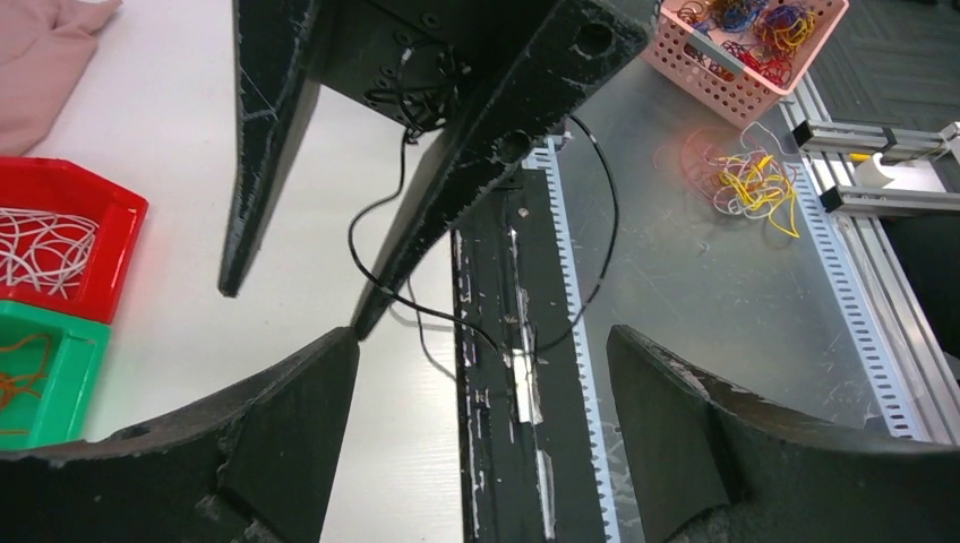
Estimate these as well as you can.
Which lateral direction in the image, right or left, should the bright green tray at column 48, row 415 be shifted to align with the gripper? Right
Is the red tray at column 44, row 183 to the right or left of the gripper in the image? Left
